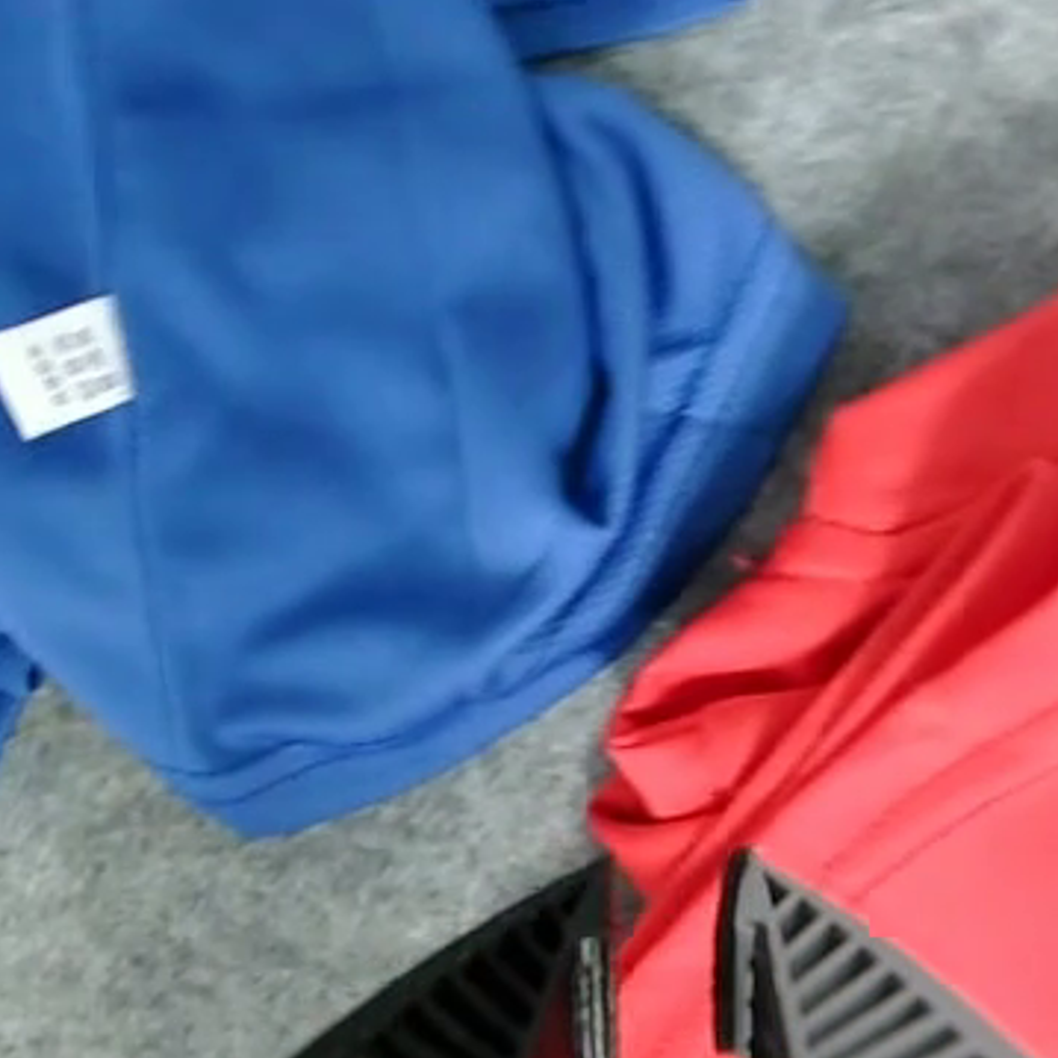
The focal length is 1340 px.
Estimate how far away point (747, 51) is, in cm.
18.1
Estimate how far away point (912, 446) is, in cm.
17.8
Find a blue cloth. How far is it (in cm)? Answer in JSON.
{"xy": [475, 340], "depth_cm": 17.2}
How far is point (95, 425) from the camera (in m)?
0.168
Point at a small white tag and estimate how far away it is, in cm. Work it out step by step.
Position in the image: (63, 363)
Edges: (42, 319), (76, 422)
Apparent size = √((76 − 42)² + (422 − 319)²) = 108 px
Physical size ≈ 1.3 cm
Depth = focal length × physical size ÷ apparent size = 1340 × 1.3 ÷ 108 = 16.1 cm
